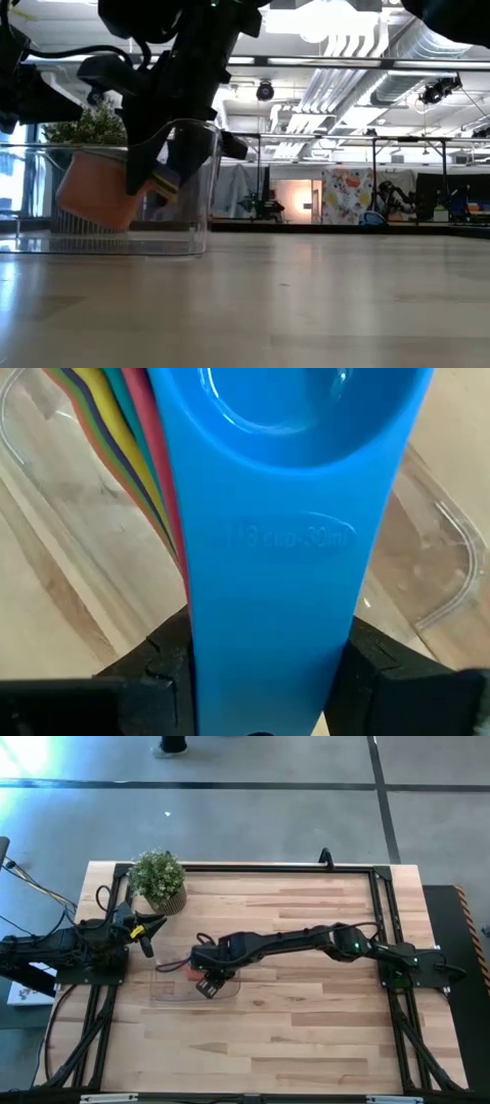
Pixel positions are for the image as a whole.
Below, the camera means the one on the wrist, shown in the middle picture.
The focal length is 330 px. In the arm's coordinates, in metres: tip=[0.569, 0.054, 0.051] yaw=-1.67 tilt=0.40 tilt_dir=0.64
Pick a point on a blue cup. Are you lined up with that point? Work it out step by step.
Blue cup: pixel (285, 520)
Spot straight below the gripper: (257, 609)
Error right in the image: about 0.013 m
Error up in the image: about 0.027 m
Image right, in the arm's axes = (cos(yaw), sin(yaw)) = (cos(-1.67), sin(-1.67)) = (-0.099, -0.995)
Image up, in the arm's axes = (-sin(yaw), cos(yaw)) = (0.995, -0.099)
Move = error right * image right + error up * image up = 0.013 * (-0.099, -0.995) + 0.027 * (0.995, -0.099) = (0.026, -0.016) m
New position = tip + move = (0.569, 0.054) + (0.026, -0.016) = (0.595, 0.038) m
Length of the move = sqrt(0.026^2 + (-0.016)^2) = 0.031 m
Lined up (within 0.02 m)? 0.031 >= 0.02, so no
